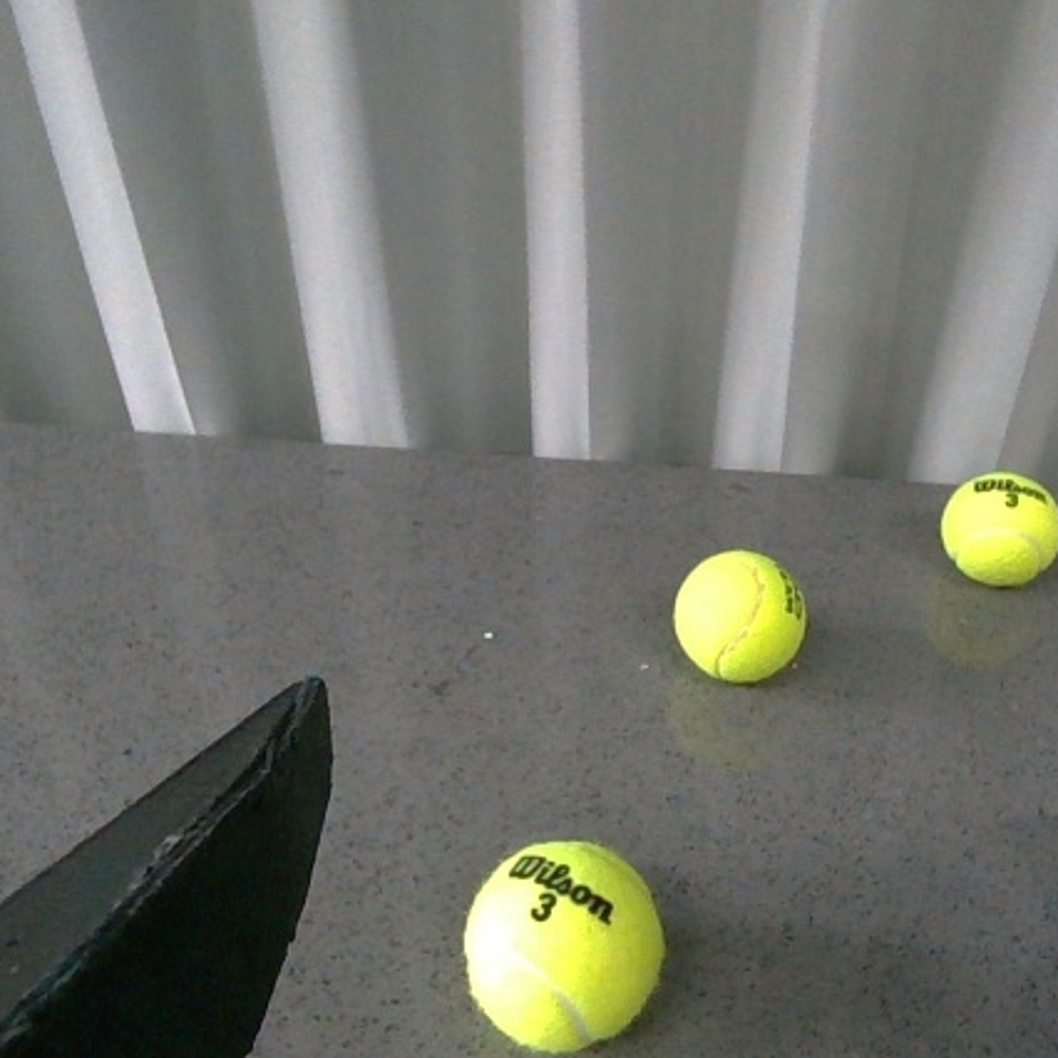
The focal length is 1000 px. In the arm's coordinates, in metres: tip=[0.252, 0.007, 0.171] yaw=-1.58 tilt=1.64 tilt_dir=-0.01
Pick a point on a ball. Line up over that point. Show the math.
Ball: pixel (565, 940)
Where the gripper would land: below the image
Offset right in the image ≈ -0.026 m
Offset up in the image ≈ 0.142 m
Image right, in the arm's axes = (cos(yaw), sin(yaw)) = (cos(-1.58), sin(-1.58)) = (-0.009, -1.000)
Image up, in the arm's axes = (-sin(yaw), cos(yaw)) = (1.000, -0.009)
Move = offset right × image right + offset up × image up = -0.026 × (-0.009, -1.000) + 0.142 × (1.000, -0.009) = (0.142, 0.025) m
Target = tip + move = (0.252, 0.007) + (0.142, 0.025) = (0.394, 0.032) m
Length of the move = √(0.142² + 0.025²) = 0.144 m
Lined up already (within 0.02 m)? 0.144 ≥ 0.02, so no
